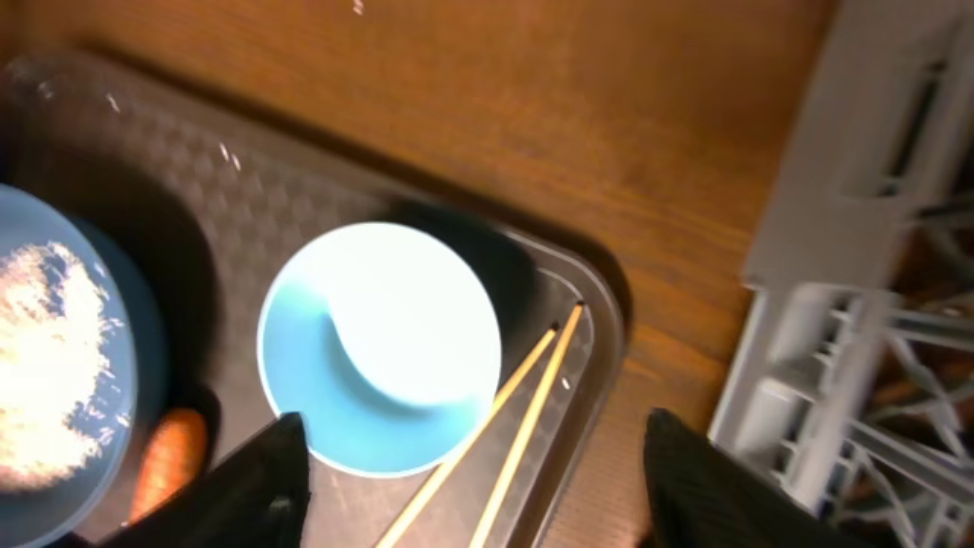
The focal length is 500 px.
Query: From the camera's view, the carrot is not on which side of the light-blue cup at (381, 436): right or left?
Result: right
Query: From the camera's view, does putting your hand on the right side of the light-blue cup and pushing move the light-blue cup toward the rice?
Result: yes
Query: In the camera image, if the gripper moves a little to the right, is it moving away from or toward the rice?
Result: away from
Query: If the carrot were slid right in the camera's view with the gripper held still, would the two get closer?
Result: yes
